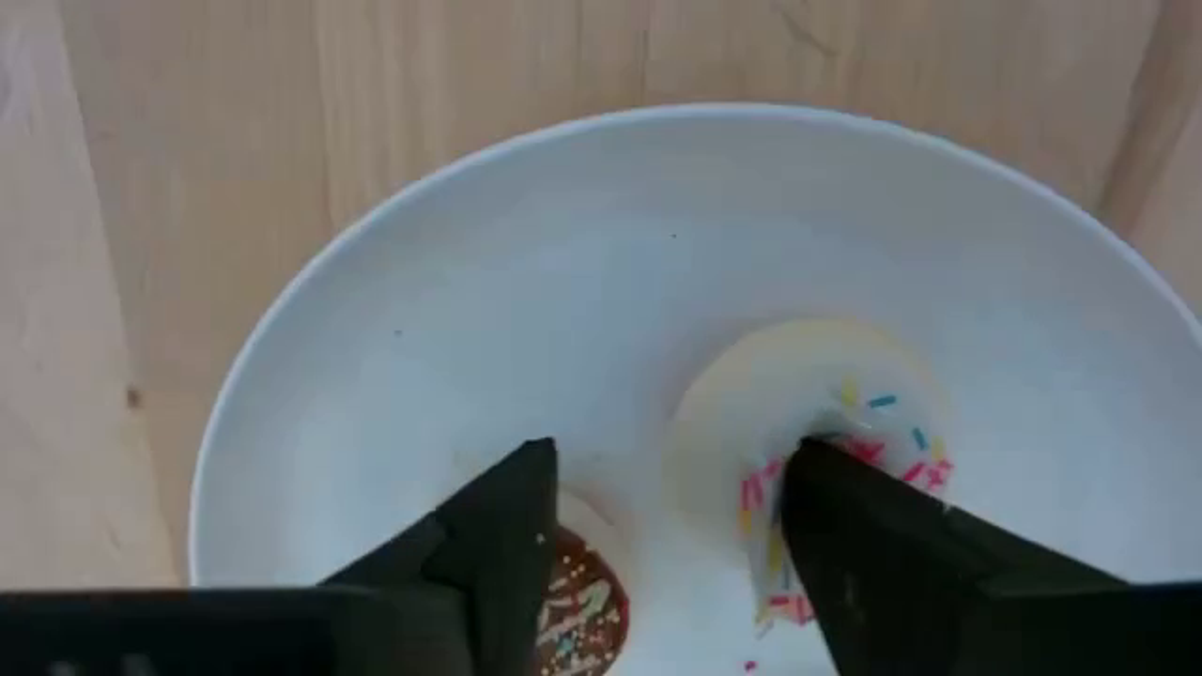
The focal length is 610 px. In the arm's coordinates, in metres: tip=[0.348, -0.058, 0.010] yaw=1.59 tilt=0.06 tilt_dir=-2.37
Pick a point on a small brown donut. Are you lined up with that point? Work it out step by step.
Small brown donut: at (579, 611)
Spot straight below the gripper: (658, 411)
Gap right in the image ≈ -0.015 m
Gap up in the image ≈ -0.032 m
Image right, in the arm's axes = (cos(yaw), sin(yaw)) = (cos(1.59), sin(1.59)) = (-0.019, 1.000)
Image up, in the arm's axes = (-sin(yaw), cos(yaw)) = (-1.000, -0.019)
Move = gap right × image right + gap up × image up = -0.015 × (-0.019, 1.000) + (-0.032) × (-1.000, -0.019) = (0.032, -0.014) m
Target = tip + move = (0.348, -0.058) + (0.032, -0.014) = (0.380, -0.072) m
Distance to move = √(0.032² + (-0.014)²) = 0.035 m
Lined up (within 0.02 m)? 0.035 ≥ 0.02, so no
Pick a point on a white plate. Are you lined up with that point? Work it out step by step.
White plate: at (378, 357)
Spot straight below the gripper: (658, 411)
Gap right in the image ≈ -0.055 m
Gap up in the image ≈ 0.013 m
Image right, in the arm's axes = (cos(yaw), sin(yaw)) = (cos(1.59), sin(1.59)) = (-0.019, 1.000)
Image up, in the arm's axes = (-sin(yaw), cos(yaw)) = (-1.000, -0.019)
Move = gap right × image right + gap up × image up = -0.055 × (-0.019, 1.000) + 0.013 × (-1.000, -0.019) = (-0.012, -0.055) m
Target = tip + move = (0.348, -0.058) + (-0.012, -0.055) = (0.336, -0.113) m
Distance to move = √((-0.012)² + (-0.055)²) = 0.056 m
Lined up (within 0.02 m)? 0.056 ≥ 0.02, so no
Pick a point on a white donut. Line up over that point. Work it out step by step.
White donut: at (808, 402)
Spot straight below the gripper: (658, 411)
Gap right in the image ≈ 0.026 m
Gap up in the image ≈ 0.007 m
Image right, in the arm's axes = (cos(yaw), sin(yaw)) = (cos(1.59), sin(1.59)) = (-0.019, 1.000)
Image up, in the arm's axes = (-sin(yaw), cos(yaw)) = (-1.000, -0.019)
Move = gap right × image right + gap up × image up = 0.026 × (-0.019, 1.000) + 0.007 × (-1.000, -0.019) = (-0.007, 0.026) m
Target = tip + move = (0.348, -0.058) + (-0.007, 0.026) = (0.341, -0.032) m
Distance to move = √((-0.007)² + 0.026²) = 0.027 m
Lined up to begin with (within 0.02 m)? 0.027 ≥ 0.02, so no
